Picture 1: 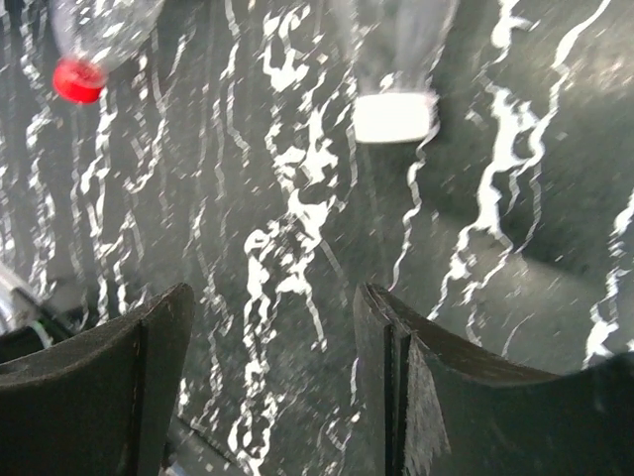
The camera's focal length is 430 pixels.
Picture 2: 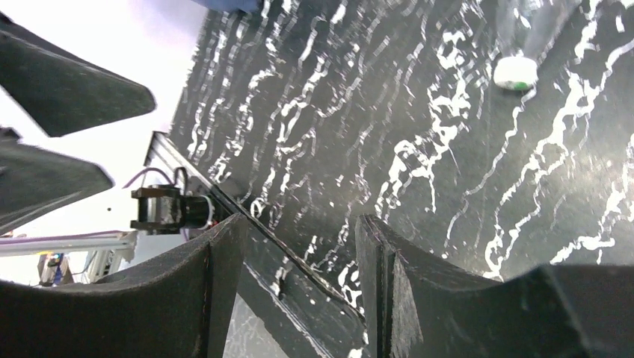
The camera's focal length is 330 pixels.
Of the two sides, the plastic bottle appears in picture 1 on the left.
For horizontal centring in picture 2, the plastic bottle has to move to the left.
